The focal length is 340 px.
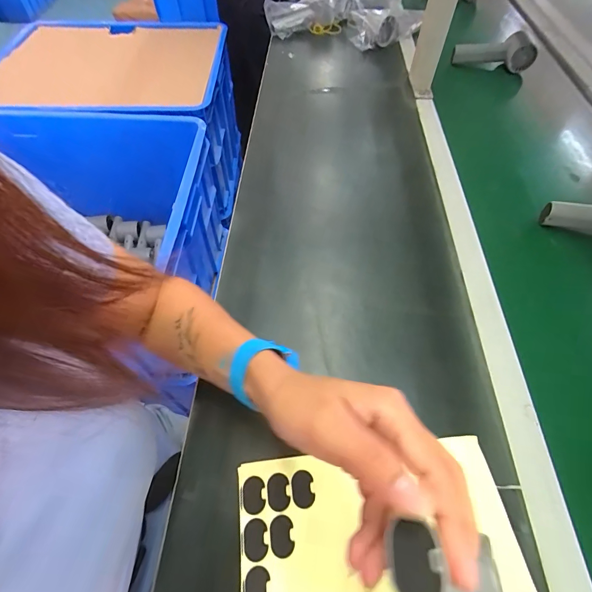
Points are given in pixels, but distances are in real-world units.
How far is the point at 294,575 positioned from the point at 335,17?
3.582ft

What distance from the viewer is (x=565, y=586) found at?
0.252 metres

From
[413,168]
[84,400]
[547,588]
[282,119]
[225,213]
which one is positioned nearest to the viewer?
[84,400]

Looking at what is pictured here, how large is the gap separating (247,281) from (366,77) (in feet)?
1.978

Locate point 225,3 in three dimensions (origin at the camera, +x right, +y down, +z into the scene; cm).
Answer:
(-21.6, -89.8, 103.2)

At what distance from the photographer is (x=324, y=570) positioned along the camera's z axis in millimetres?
268

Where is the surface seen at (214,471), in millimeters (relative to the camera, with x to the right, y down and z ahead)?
(-80, 173, 331)

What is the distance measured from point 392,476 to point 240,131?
4.365 ft

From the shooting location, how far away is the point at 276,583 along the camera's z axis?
0.265 meters

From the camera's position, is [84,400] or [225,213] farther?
[225,213]

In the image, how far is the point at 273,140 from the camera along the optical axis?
2.303 ft

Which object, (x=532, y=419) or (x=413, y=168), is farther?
(x=413, y=168)

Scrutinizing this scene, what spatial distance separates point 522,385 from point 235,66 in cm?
126.0

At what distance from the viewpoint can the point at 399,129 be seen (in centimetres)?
59.1

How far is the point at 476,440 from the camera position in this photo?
309mm

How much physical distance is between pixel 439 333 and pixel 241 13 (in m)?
1.164

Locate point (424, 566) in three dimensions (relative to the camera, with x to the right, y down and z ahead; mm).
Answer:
(54, 114, 141)

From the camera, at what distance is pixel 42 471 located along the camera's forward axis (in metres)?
0.166

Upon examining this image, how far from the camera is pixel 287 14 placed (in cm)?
81.2

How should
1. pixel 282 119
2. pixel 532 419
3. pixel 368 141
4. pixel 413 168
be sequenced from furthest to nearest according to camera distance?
pixel 282 119, pixel 368 141, pixel 413 168, pixel 532 419

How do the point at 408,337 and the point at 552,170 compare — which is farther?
the point at 552,170

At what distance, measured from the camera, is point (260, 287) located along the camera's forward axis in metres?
0.426

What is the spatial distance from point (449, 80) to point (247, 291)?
0.755 meters
